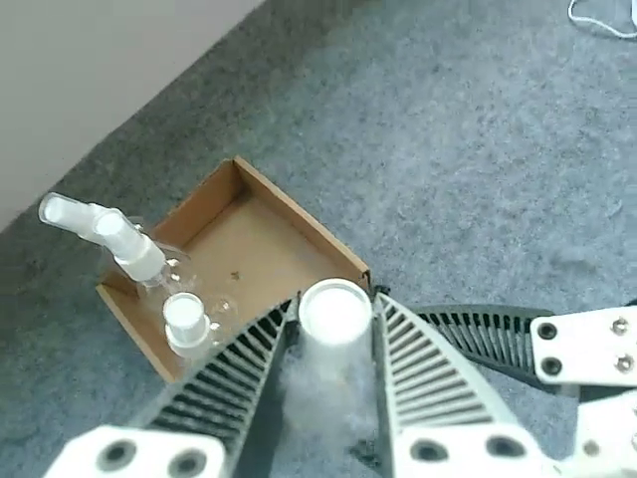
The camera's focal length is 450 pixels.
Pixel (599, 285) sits 12.5 in from the camera.
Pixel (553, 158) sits 14.3 in from the camera.
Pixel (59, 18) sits 14.7 in from the camera.
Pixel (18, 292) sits 16.1 in from the camera.
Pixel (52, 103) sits 16.1 in from the camera.
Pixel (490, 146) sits 14.9 in from the camera.
